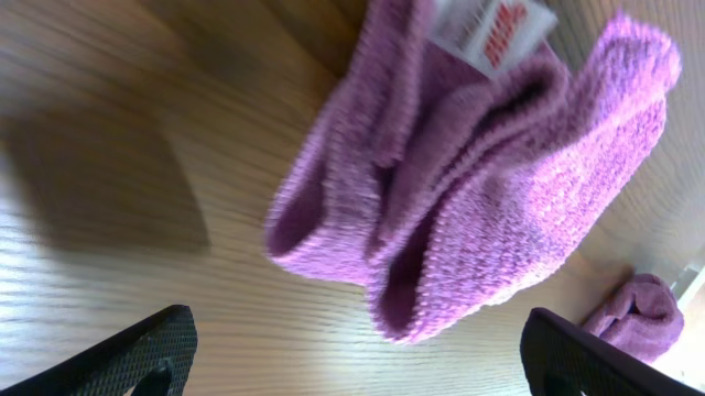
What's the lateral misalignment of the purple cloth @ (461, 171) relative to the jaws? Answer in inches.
right: 1.2

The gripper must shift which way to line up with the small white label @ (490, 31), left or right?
right

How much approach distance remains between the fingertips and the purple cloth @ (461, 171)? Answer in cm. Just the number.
2.1

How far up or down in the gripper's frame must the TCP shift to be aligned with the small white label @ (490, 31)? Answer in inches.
up: 2.8

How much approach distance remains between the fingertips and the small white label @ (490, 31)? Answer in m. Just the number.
0.038

